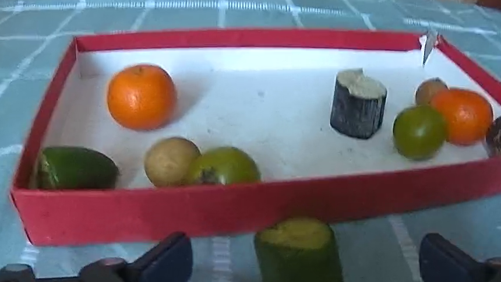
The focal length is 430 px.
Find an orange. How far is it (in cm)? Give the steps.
Pixel: (140, 94)
Edge pixels: (141, 64), (141, 130)
Span in the image = 130 - 64 = 66 px
True span ≈ 3.9 cm
Depth = focal length · true span / span in the image = 430 · 3.9 / 66 = 25.4 cm
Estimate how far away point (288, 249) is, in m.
0.152
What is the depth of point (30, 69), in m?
0.312
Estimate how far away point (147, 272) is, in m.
0.105
